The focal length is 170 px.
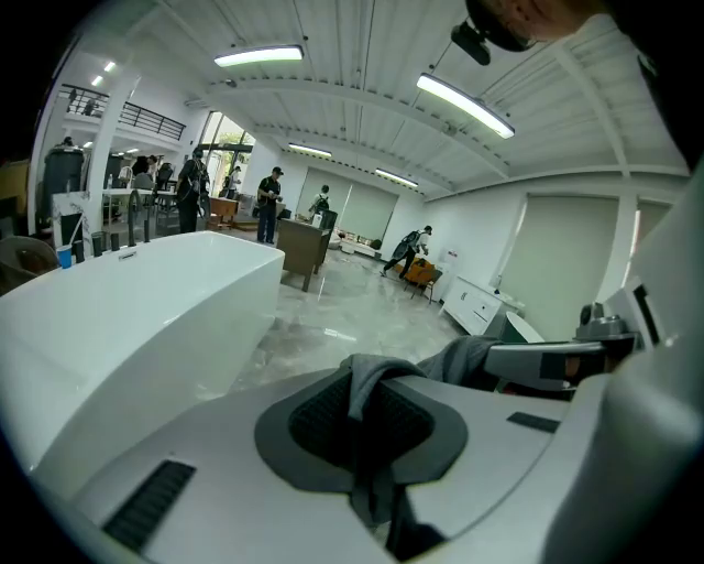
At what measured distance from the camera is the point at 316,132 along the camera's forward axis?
121.98 inches

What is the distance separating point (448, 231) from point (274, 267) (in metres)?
4.145

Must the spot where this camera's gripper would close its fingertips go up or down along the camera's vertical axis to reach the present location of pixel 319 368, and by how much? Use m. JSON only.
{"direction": "down", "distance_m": 0.488}

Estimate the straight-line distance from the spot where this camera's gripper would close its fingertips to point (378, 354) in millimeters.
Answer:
1336

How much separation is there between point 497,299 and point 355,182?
15.222ft

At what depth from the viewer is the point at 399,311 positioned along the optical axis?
7.662ft

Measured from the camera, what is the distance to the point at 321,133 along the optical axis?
10.292ft

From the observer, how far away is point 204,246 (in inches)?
35.60

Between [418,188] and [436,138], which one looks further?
[418,188]

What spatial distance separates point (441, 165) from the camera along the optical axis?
9.723 ft

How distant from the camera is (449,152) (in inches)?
94.03

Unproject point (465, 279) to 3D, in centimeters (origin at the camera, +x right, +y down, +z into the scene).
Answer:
(170.1, -8.3, 230.7)

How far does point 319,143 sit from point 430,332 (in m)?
4.579

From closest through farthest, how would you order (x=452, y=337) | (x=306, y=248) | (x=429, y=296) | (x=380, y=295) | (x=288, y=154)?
(x=306, y=248) < (x=452, y=337) < (x=380, y=295) < (x=429, y=296) < (x=288, y=154)

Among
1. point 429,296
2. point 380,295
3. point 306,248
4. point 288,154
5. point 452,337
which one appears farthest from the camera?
point 288,154

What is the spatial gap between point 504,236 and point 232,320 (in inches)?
141.62

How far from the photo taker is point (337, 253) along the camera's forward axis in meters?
4.688

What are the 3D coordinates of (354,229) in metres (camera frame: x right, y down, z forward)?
(-0.031, -1.706, 5.025)

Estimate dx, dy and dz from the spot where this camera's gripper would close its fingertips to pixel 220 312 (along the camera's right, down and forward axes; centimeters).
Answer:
(-49.4, 4.6, 39.0)

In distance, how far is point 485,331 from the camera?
1775mm

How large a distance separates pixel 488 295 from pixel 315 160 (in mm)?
5481

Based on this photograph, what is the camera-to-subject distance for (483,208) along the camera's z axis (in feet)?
9.018

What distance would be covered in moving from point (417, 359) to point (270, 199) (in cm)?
379.2

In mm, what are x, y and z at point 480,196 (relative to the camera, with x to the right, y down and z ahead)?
(2685, -1903, 2863)

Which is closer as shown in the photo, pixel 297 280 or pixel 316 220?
pixel 316 220

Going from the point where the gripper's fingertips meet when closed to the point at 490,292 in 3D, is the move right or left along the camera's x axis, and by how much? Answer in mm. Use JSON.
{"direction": "right", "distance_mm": 1721}

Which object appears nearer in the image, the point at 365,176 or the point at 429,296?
the point at 429,296
